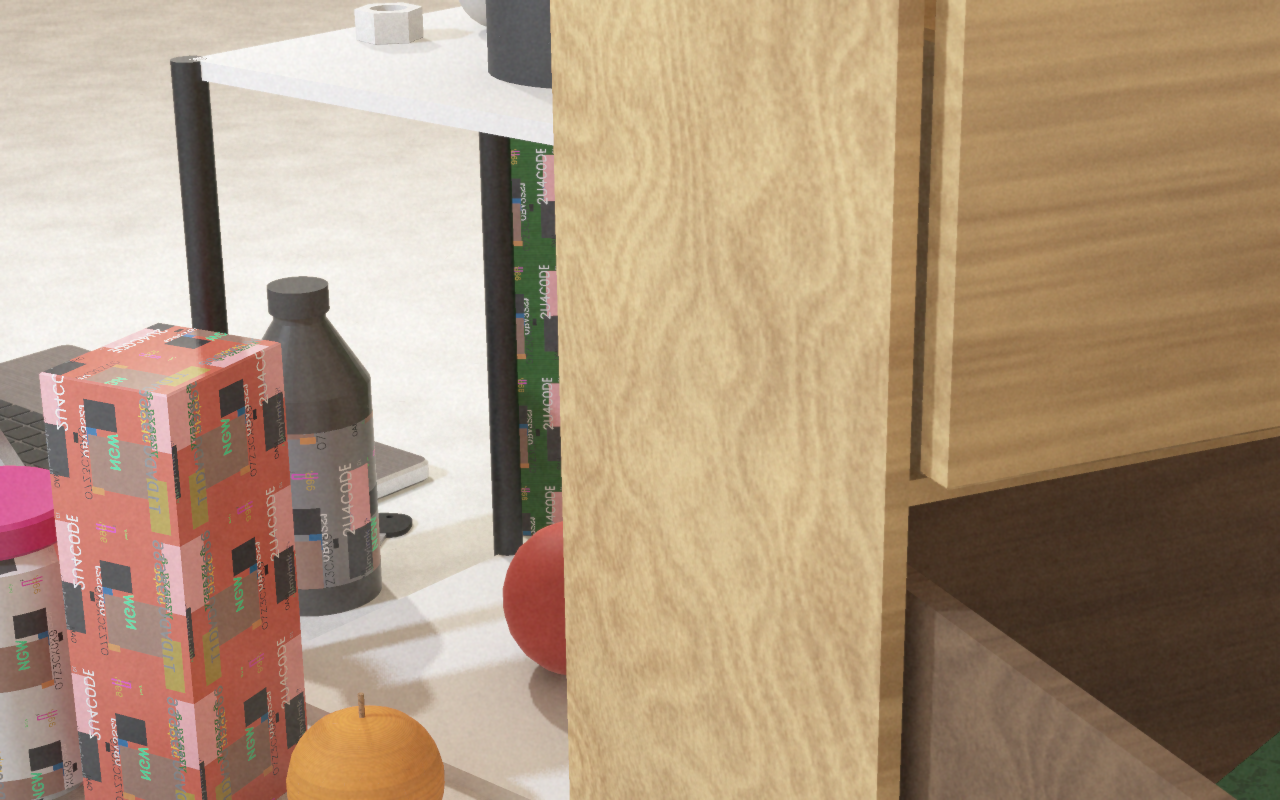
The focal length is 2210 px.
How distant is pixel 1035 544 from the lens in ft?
2.052

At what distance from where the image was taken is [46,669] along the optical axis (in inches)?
35.79

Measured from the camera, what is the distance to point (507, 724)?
3.200 ft

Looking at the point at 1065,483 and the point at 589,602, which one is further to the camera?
the point at 589,602

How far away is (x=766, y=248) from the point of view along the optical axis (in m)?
0.557

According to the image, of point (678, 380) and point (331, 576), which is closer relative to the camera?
point (678, 380)

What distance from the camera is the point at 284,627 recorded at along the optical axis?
3.008 feet

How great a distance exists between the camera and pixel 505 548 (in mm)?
1149

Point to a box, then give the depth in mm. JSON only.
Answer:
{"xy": [178, 564], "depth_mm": 849}

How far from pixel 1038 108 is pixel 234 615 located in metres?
0.492

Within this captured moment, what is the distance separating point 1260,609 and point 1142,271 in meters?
0.194

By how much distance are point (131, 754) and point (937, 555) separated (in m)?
0.416

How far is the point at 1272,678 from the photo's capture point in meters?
0.680

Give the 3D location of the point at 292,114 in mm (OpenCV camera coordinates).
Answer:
(-349, -287, 2218)

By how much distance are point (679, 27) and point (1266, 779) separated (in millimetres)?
251

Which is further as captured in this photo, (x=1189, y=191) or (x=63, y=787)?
(x=63, y=787)

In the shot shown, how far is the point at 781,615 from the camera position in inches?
22.85

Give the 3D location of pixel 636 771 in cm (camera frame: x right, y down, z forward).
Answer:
(-0.1, 11.7, 69.6)
